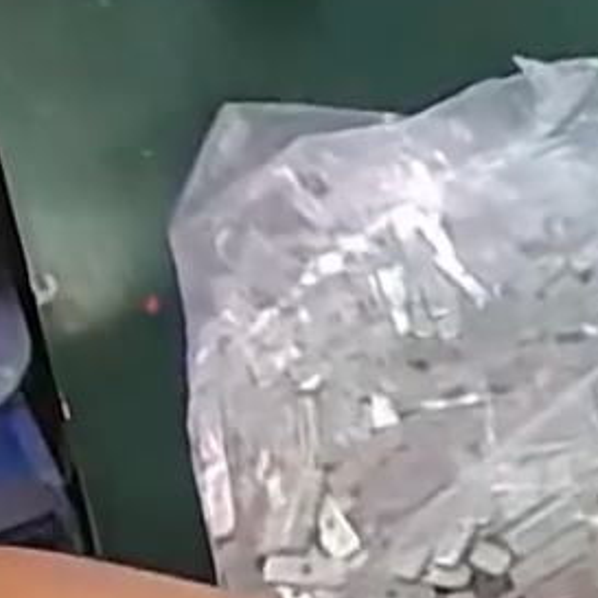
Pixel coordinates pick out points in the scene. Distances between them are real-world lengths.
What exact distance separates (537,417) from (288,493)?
0.254 feet

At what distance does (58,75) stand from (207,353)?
5.51 inches

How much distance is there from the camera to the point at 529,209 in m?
0.438

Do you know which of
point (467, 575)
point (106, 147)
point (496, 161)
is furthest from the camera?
point (106, 147)

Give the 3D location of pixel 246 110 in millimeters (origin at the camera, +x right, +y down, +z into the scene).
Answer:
(-18, -65, 463)

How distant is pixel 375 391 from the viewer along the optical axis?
0.420m

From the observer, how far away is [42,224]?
479 mm

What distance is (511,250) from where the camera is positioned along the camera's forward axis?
1.431 ft

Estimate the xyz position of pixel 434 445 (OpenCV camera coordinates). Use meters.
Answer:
(0.041, 0.044, 0.407)

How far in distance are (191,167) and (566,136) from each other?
12.8 cm

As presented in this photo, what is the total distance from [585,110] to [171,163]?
0.149 m

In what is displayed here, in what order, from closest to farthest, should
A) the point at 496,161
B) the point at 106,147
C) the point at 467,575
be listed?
the point at 467,575 < the point at 496,161 < the point at 106,147

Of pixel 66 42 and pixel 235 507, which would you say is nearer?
pixel 235 507

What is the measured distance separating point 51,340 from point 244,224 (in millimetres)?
76

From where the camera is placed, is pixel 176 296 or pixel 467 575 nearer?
pixel 467 575

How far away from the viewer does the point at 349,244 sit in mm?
441

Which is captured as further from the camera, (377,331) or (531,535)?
(377,331)

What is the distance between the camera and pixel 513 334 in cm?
42.2

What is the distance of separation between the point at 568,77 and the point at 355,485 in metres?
0.144

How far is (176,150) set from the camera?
0.484 meters

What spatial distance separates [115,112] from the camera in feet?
1.613

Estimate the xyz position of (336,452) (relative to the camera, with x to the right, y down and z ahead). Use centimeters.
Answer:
(1.2, 4.6, 41.2)

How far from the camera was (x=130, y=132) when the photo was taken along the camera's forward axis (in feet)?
1.597
